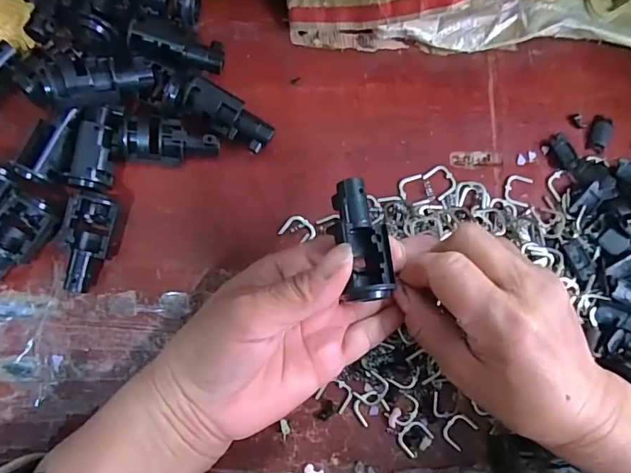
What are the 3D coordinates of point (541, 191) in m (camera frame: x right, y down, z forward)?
(0.143, -0.027, 0.298)

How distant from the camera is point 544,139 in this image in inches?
11.99

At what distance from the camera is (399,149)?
293 mm

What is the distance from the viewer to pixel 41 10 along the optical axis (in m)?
0.25

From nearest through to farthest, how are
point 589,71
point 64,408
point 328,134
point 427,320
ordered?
point 427,320 < point 64,408 < point 328,134 < point 589,71

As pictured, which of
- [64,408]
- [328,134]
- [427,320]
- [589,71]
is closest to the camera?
[427,320]

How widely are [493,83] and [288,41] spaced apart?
0.437 ft

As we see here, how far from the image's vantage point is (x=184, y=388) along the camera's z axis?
187 mm

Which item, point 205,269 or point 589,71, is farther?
point 589,71

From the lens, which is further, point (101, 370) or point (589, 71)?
point (589, 71)

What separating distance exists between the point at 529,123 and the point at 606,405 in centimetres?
17.9

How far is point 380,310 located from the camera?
0.24 m

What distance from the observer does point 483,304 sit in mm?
190

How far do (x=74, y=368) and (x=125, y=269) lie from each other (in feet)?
0.20

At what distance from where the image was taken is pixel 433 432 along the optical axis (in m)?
0.27

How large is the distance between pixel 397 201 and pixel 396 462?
0.503ft

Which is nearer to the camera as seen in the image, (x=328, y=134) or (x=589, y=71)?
(x=328, y=134)

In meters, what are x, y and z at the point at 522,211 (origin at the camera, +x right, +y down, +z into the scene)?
(0.129, -0.015, 0.293)

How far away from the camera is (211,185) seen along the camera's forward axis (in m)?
0.27

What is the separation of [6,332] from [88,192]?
0.09 m

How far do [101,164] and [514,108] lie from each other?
0.25 m

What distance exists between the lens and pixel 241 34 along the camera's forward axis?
0.29 m

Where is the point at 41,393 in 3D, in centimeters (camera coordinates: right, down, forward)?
(-14.8, 8.5, 24.4)
